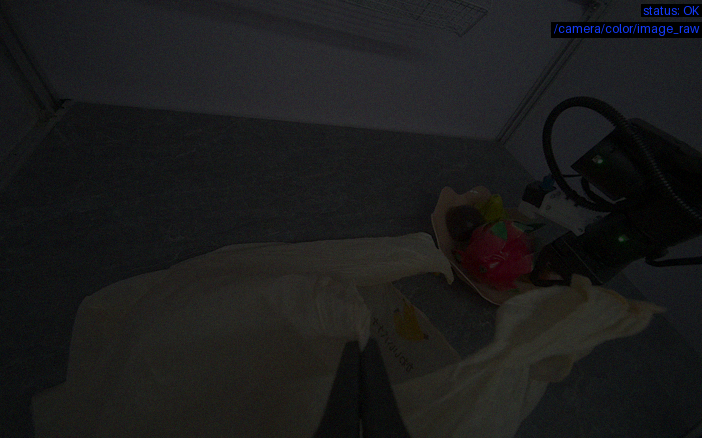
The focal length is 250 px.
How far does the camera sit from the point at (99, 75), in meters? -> 0.478 m
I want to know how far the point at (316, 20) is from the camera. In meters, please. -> 0.512 m
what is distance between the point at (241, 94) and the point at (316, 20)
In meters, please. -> 0.222 m
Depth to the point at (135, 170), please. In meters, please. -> 0.407 m
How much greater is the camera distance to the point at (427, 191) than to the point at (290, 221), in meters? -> 0.149 m
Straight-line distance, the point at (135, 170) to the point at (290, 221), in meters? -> 0.267 m
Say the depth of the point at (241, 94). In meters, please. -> 0.565 m
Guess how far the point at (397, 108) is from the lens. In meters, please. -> 0.696 m
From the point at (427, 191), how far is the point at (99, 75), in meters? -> 0.700 m
